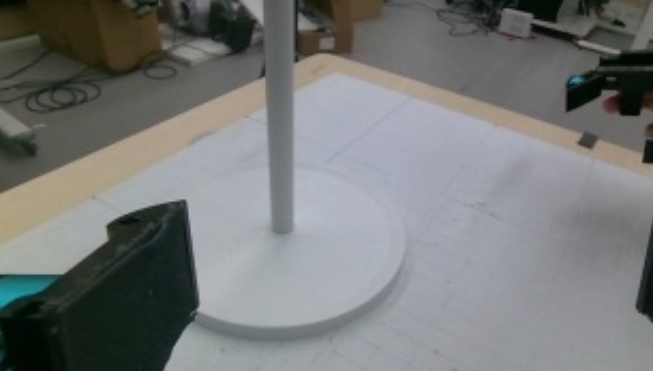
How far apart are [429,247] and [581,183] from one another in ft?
0.76

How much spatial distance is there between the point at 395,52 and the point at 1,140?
1.88 m

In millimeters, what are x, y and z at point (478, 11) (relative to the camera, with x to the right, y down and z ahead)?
(1187, -1353, 3547)

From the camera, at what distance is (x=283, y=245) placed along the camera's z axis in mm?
377

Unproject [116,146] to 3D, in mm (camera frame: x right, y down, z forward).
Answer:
(-215, -40, 503)

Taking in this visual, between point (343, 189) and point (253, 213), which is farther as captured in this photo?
point (343, 189)

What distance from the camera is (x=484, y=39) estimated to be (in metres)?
3.01

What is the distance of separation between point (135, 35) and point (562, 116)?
1.98 metres

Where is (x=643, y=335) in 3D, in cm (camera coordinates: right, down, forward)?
(24.4, 11.5, 33.2)

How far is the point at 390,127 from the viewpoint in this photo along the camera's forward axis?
0.58 metres

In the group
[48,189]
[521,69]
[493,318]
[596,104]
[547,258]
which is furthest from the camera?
[521,69]

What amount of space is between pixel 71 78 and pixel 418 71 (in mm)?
1608

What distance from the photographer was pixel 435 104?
684 millimetres

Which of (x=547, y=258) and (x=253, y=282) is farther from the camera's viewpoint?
(x=547, y=258)

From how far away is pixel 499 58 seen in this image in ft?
8.91

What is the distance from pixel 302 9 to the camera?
2.75m

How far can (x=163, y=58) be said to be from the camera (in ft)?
7.61

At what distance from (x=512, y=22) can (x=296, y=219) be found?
10.734 feet

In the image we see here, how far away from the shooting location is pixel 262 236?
1.258ft

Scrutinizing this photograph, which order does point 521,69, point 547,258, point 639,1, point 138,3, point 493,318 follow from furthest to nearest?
1. point 639,1
2. point 521,69
3. point 138,3
4. point 547,258
5. point 493,318

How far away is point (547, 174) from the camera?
512 mm

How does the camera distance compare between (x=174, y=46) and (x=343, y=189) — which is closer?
(x=343, y=189)

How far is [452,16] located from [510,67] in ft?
3.29
